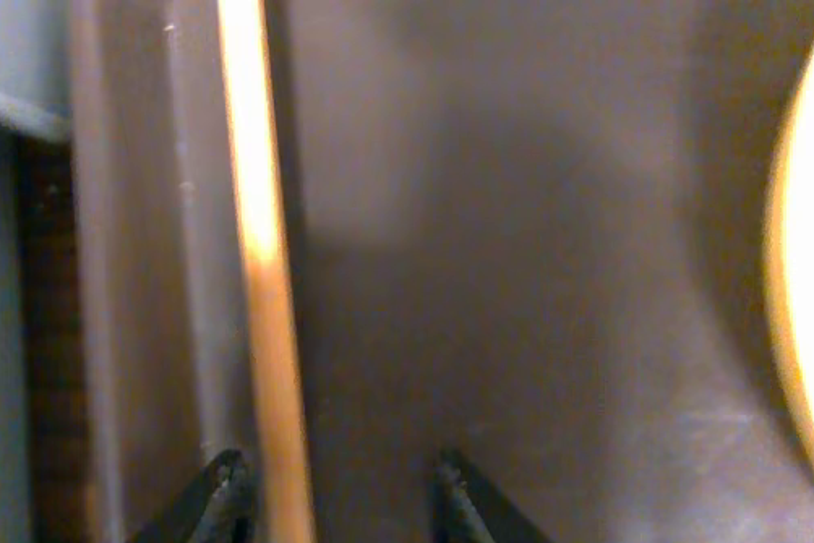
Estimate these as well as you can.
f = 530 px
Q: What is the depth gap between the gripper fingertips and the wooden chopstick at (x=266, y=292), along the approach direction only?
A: Looks like 1.6 cm.
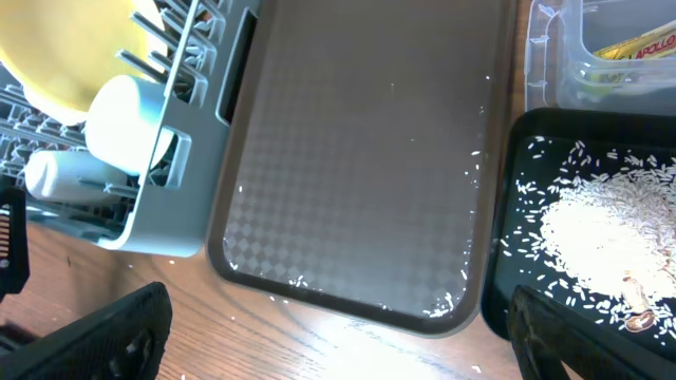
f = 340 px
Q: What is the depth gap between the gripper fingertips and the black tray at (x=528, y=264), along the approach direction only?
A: Looks like 16.6 cm.
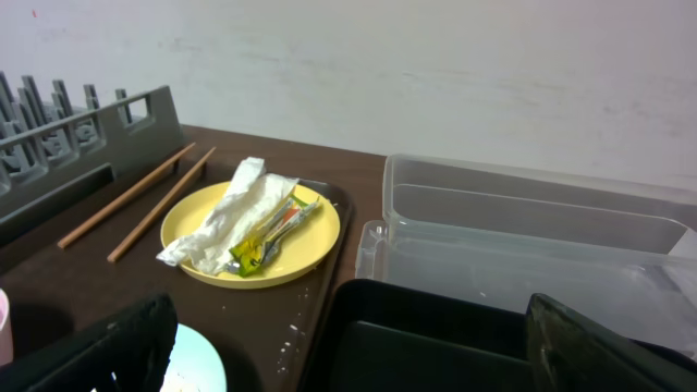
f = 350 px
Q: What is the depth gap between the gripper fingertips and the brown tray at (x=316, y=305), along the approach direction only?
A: Looks like 17.0 cm.
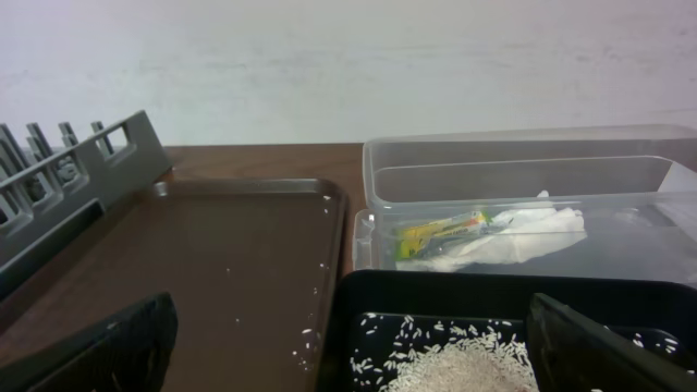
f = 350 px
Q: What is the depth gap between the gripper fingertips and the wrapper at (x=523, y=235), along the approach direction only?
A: Looks like 20.9 cm.
